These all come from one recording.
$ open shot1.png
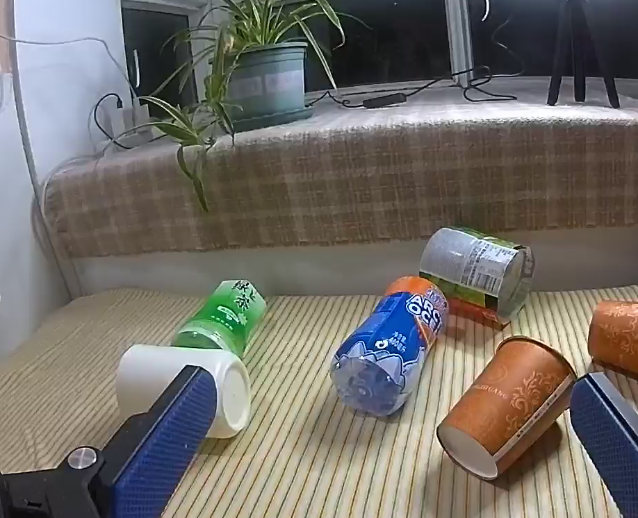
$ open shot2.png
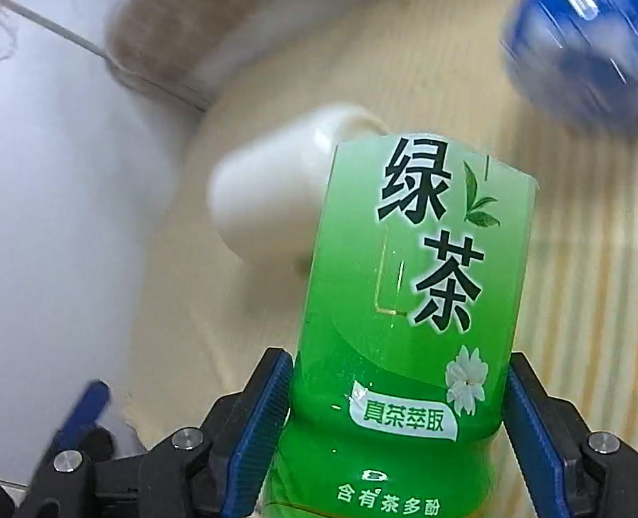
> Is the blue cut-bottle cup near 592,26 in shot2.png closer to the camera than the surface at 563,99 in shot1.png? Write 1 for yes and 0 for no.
1
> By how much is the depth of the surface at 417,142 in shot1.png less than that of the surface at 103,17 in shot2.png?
0.080 m
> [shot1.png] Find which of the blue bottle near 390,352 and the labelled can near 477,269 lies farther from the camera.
The labelled can
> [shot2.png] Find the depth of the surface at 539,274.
0.154 m
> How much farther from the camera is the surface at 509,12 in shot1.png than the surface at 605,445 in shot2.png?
0.915 m
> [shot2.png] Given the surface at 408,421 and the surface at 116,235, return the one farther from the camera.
The surface at 116,235
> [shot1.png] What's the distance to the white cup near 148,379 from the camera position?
0.308 m
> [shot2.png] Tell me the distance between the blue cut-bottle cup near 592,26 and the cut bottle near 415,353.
0.117 m
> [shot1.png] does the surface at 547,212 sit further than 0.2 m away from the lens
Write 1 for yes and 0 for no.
1
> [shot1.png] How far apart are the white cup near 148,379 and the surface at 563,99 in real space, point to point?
0.600 m
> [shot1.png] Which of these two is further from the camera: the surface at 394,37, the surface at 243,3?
The surface at 394,37
